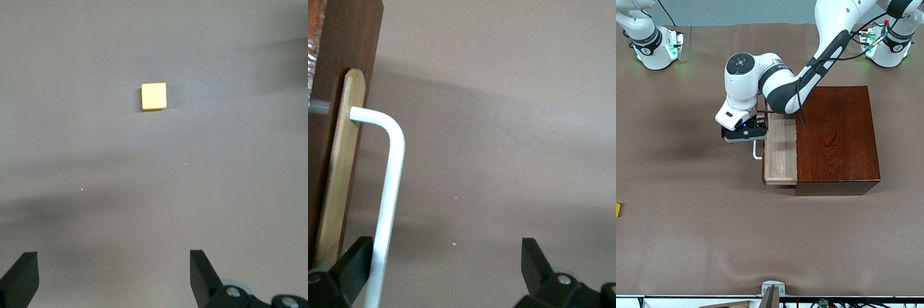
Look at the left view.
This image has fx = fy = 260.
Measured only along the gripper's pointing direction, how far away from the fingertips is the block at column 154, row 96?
Approximately 14.6 inches
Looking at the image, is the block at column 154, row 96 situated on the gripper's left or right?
Right
